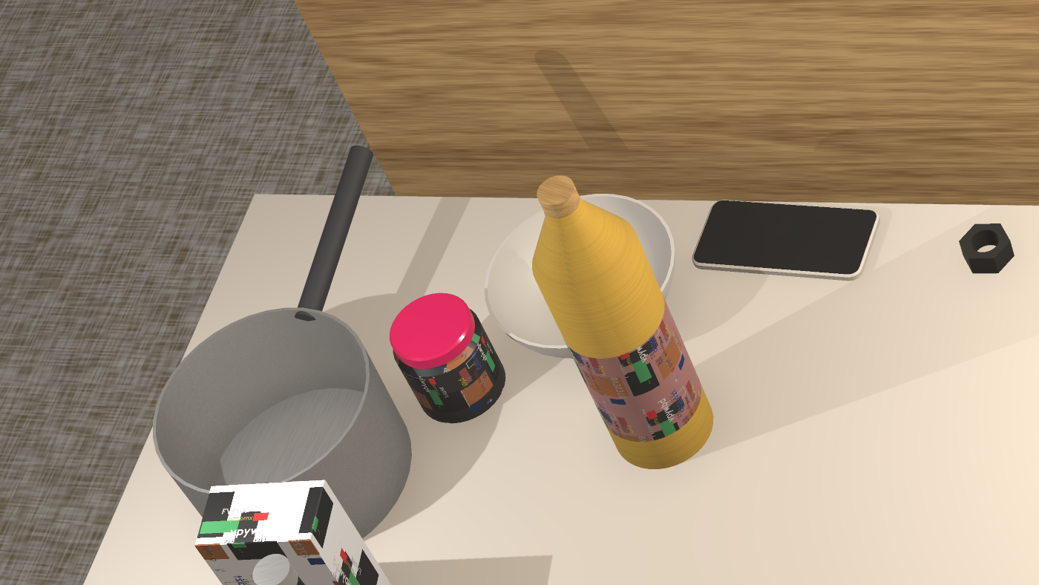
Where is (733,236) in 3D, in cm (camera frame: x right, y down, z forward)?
(19.1, -5.0, 233.8)

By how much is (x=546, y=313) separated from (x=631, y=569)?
0.30 meters

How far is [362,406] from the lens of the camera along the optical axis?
7.223 ft

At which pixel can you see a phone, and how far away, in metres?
(787, 240), 2.315 metres

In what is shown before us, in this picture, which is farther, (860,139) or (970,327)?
(860,139)

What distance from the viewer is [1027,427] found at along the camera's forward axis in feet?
6.95

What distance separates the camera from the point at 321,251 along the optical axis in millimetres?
2320

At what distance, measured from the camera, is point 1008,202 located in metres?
2.60

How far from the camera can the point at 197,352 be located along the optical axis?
7.569 ft

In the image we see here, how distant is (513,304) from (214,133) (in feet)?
5.52

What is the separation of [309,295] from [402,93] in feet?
1.60

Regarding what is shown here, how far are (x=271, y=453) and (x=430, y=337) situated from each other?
20.5cm

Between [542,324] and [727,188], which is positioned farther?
[727,188]

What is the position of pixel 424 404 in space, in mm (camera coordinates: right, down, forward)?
(-84, 99, 2302)

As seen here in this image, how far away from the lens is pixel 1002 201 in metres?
2.60

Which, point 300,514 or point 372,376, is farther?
point 372,376

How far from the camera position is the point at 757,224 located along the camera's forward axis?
2338mm

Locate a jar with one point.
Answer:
(447, 358)

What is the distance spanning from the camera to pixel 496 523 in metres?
2.23
